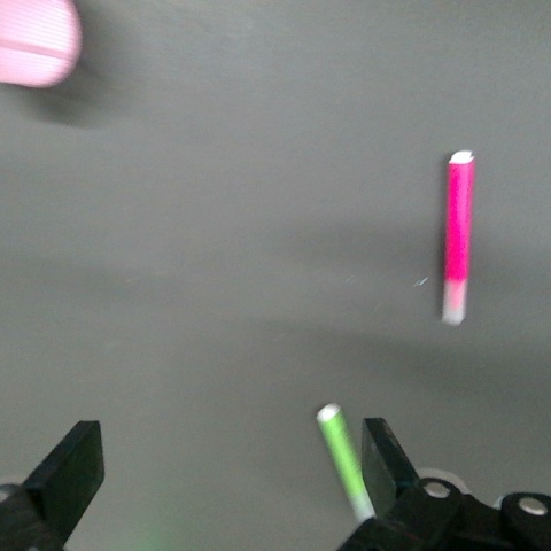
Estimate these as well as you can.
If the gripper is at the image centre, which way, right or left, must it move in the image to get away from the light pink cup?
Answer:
right
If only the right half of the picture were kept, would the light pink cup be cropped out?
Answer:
yes
